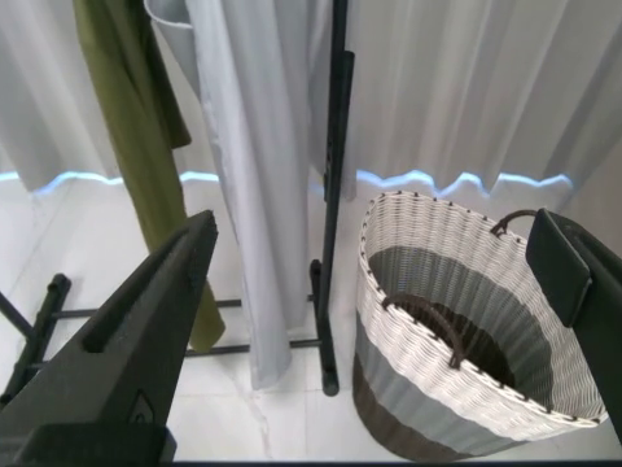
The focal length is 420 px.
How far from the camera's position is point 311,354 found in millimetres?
1108

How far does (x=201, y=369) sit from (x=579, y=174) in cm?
156.5

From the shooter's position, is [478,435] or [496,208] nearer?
[478,435]

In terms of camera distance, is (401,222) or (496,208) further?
(496,208)

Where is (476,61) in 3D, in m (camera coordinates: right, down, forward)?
(0.502, -0.524, 1.229)

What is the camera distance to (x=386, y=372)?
2.525 ft

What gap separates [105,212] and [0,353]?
20.38 inches

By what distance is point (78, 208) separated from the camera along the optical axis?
4.698 ft

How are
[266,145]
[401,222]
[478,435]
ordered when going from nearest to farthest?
1. [266,145]
2. [478,435]
3. [401,222]

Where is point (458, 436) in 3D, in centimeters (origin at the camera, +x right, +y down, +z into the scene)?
(26.9, 37.2, 74.4)

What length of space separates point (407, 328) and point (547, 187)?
1.341 meters

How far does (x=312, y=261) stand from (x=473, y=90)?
2.469 ft

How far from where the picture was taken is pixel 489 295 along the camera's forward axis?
3.003 feet

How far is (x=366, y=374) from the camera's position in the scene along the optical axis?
0.870 m

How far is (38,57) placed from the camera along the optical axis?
4.122 ft

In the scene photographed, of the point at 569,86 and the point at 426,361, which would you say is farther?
the point at 569,86

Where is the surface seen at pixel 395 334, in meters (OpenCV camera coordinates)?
(0.139, 0.164, 0.676)

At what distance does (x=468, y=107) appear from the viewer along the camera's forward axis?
1349mm

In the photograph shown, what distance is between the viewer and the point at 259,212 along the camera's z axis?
0.544 metres

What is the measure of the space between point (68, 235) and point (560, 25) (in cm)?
163.8

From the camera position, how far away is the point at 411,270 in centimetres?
100.8

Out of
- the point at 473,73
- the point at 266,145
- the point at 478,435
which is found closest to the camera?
the point at 266,145

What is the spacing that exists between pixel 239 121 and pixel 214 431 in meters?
0.781
